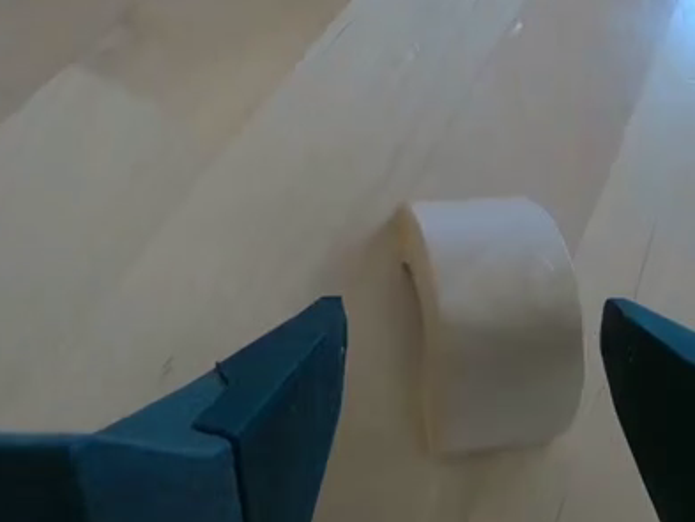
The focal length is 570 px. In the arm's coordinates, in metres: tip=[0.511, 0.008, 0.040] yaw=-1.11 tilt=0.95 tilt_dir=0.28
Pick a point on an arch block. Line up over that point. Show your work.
Arch block: pixel (492, 321)
Going straight down, the gripper lands at: (447, 360)
Gap right in the picture ≈ 0.009 m
Gap up in the picture ≈ 0.007 m
Picture right, in the arm's axes = (cos(yaw), sin(yaw)) = (cos(-1.11), sin(-1.11)) = (0.445, -0.896)
Picture up, in the arm's axes = (-sin(yaw), cos(yaw)) = (0.896, 0.445)
Move = gap right · picture right + gap up · picture up = 0.009 · (0.445, -0.896) + 0.007 · (0.896, 0.445) = (0.010, -0.005) m
New position = tip + move = (0.511, 0.008) + (0.010, -0.005) = (0.521, 0.003) m
Length of the move = √(0.010² + (-0.005)²) = 0.011 m
Lined up before the move (within 0.02 m)? 0.011 < 0.02, so yes
